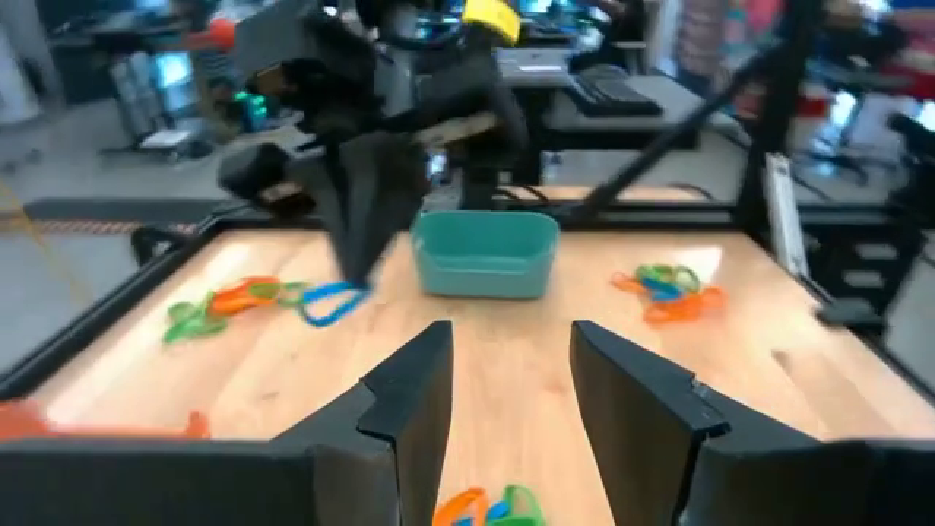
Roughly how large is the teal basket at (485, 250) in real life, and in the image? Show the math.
Physical span ~ 13.8 cm
Edges: (415, 254), (554, 254)
Apparent span = 554 - 415 = 139 px
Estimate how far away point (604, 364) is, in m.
0.09
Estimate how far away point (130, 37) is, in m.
3.64
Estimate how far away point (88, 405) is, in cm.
37.2
